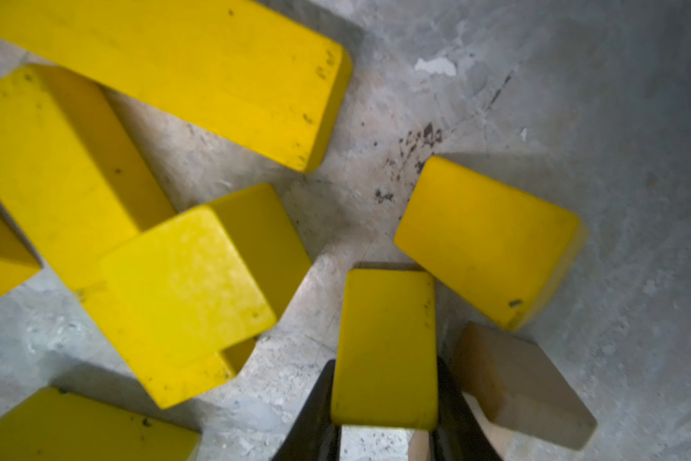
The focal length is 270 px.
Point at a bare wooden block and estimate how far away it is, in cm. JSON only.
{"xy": [503, 369], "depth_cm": 7.6}
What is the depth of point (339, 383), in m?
0.07
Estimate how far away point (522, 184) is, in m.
0.08
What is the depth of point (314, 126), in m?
0.07
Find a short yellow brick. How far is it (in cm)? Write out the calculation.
Pixel: (384, 380)
Endpoints: (338, 344), (435, 351)
Apparent size = sqrt((435 - 338)**2 + (351 - 344)**2) = 97 px
Physical size ~ 2.7 cm
Depth = focal length * physical size / apparent size = 270 * 2.7 / 97 = 7.5 cm
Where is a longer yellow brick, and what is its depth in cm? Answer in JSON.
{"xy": [191, 48], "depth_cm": 6.0}
